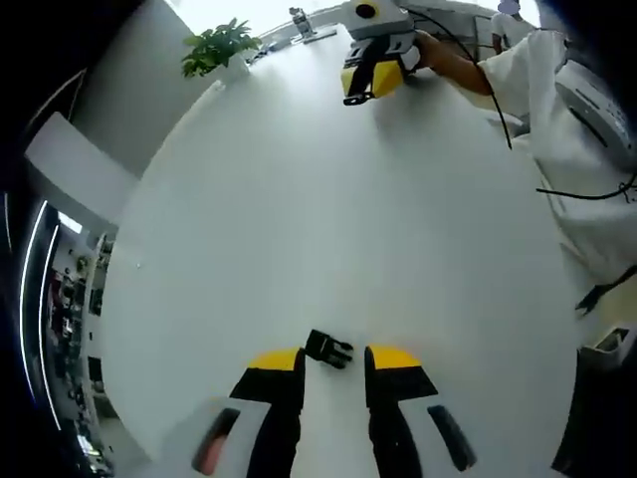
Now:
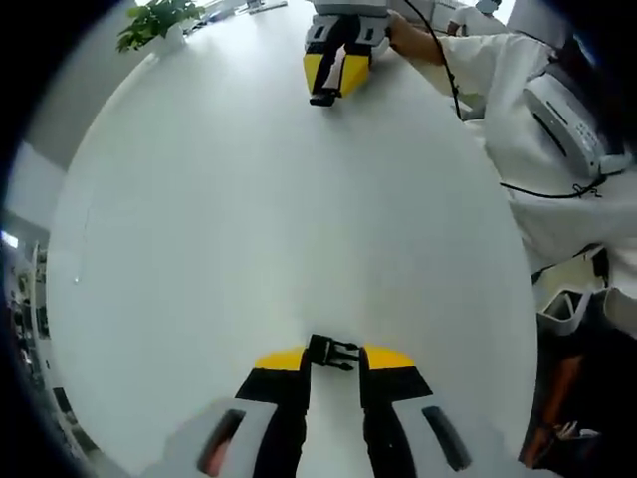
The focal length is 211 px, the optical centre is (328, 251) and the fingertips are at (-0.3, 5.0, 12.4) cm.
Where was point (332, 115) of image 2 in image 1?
[375, 128]
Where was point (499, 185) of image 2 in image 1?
[537, 191]
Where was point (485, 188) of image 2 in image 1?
[521, 194]
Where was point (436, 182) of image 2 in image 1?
[468, 188]
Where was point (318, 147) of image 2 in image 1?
[360, 157]
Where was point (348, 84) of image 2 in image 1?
[379, 85]
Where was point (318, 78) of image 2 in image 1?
[353, 85]
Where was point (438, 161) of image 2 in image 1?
[472, 168]
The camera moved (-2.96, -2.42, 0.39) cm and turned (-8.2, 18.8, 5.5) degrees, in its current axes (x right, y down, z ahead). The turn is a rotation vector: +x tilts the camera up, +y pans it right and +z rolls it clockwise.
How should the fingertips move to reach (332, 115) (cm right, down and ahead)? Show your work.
In image 1: (375, 128)
Lens distortion: too large to triangulate
Estimated depth ≈ 17.3 cm
Right of the camera ≈ 0.4 cm
Down from the camera ≈ -13.1 cm
Offset = (right, down, depth) - fingertips = (0.4, -13.1, 17.3) - (-0.3, 5.0, 12.4) = (0.7, -18.1, 4.9) cm
If I closed now, would that point be between the fingertips? no
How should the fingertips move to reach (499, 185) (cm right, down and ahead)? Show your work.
In image 1: (537, 191)
Lens distortion: too large to triangulate
Estimated depth ≈ 15.2 cm
Right of the camera ≈ 17.1 cm
Down from the camera ≈ -6.5 cm
Offset = (right, down, depth) - fingertips = (17.1, -6.5, 15.2) - (-0.3, 5.0, 12.4) = (17.4, -11.5, 2.8) cm
If I closed now, would that point be between the fingertips? no
